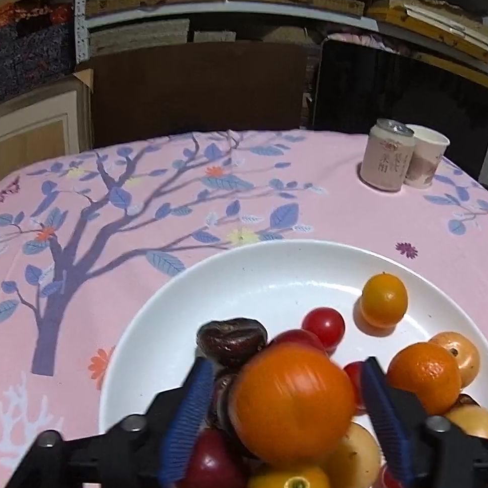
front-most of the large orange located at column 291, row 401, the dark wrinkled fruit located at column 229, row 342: the large orange
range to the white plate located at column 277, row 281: 9 in
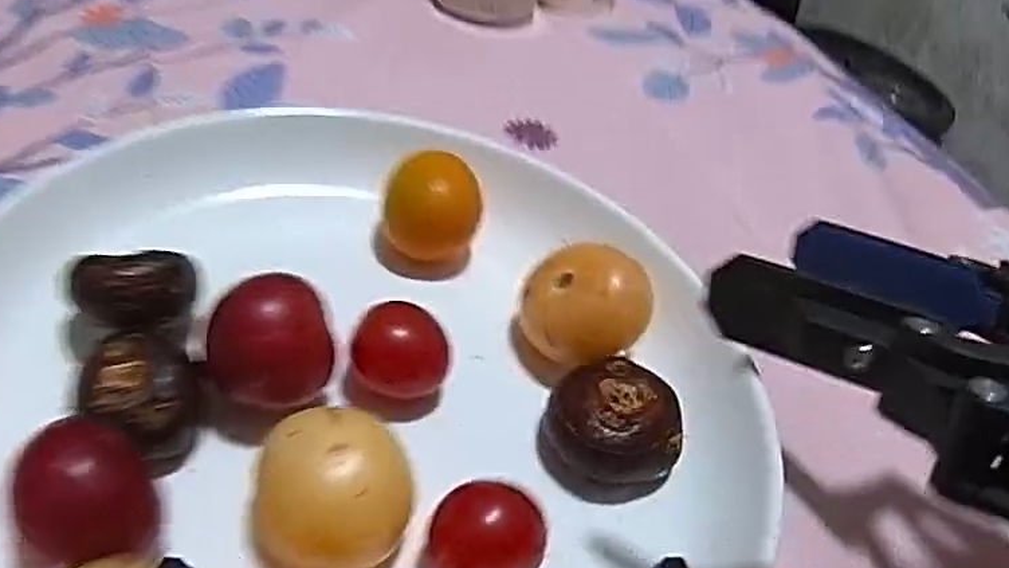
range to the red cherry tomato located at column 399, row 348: 9 in
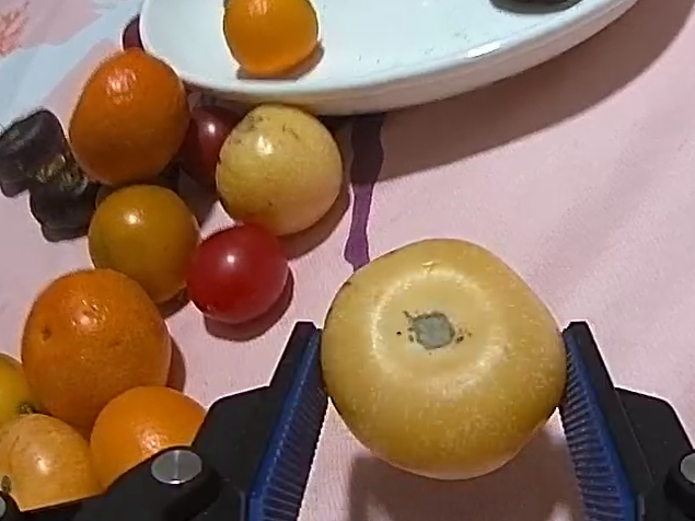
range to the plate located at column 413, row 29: 10 in
